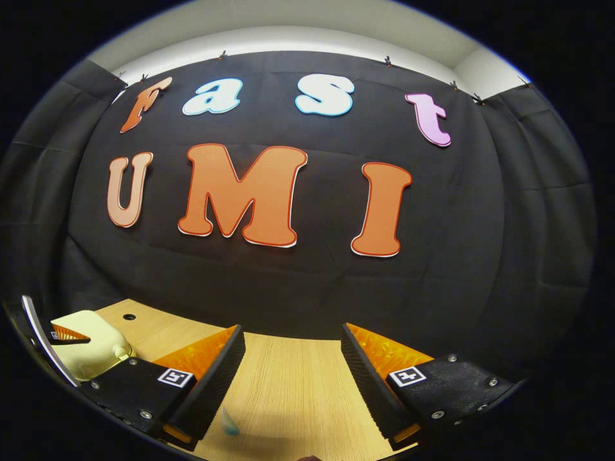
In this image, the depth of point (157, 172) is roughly 51 cm.
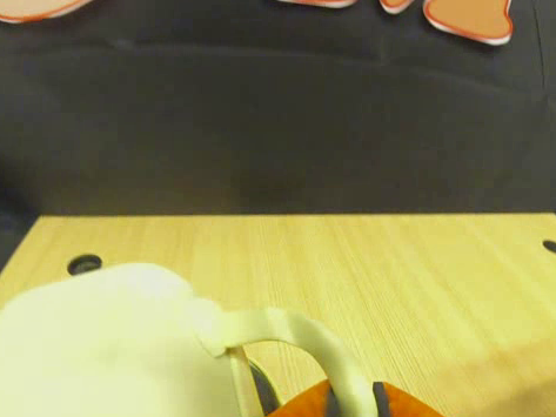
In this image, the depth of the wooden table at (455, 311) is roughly 47 cm.
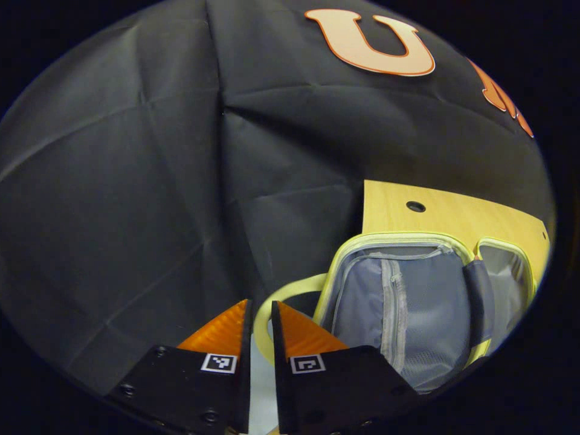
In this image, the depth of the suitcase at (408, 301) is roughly 19 cm.
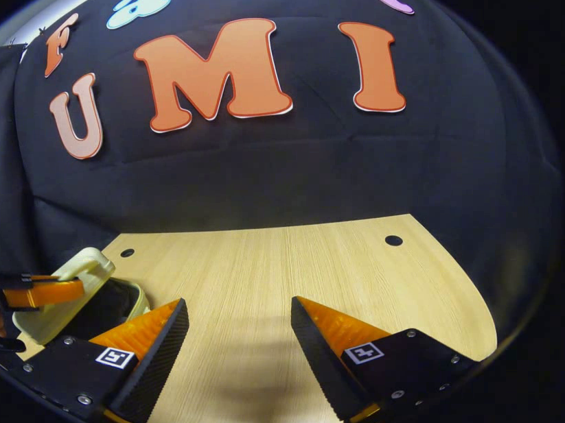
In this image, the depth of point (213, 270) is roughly 53 cm.
